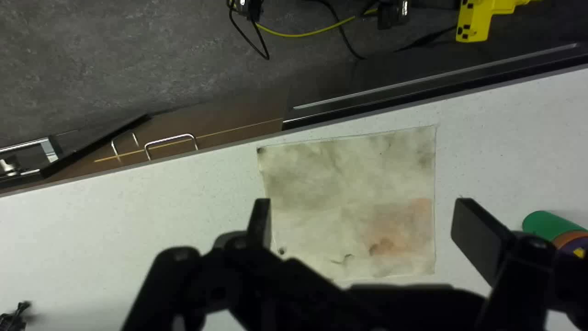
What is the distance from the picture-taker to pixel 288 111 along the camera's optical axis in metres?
0.68

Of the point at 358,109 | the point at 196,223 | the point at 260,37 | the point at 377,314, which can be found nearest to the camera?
the point at 377,314

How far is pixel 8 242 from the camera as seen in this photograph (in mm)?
647

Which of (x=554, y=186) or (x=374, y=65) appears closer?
(x=554, y=186)

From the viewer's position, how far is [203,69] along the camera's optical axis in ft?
4.65

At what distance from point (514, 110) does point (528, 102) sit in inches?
0.90

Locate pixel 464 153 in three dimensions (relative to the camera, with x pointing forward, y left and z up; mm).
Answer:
(549, -275, 19)

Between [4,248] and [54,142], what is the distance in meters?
0.35

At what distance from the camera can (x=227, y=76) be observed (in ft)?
4.67

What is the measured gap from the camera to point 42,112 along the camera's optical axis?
151.4 centimetres

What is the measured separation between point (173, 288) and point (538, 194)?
65.5 cm

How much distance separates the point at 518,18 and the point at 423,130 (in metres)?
1.10

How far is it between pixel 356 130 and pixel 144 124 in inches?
36.70

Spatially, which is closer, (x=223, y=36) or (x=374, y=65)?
(x=374, y=65)

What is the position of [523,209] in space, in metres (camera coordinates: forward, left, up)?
(0.583, -0.395, -0.076)

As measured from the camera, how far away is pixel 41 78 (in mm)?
1461

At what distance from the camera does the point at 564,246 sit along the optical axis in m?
0.46

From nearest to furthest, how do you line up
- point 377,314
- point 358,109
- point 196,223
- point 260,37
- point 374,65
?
point 377,314 → point 358,109 → point 196,223 → point 374,65 → point 260,37

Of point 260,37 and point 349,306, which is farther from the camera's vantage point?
point 260,37

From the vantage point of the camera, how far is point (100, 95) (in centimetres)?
147.7

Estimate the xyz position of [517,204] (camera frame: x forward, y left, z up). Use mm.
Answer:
(580, -381, -67)

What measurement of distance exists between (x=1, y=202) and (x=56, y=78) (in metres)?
1.08

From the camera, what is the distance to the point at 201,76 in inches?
56.21
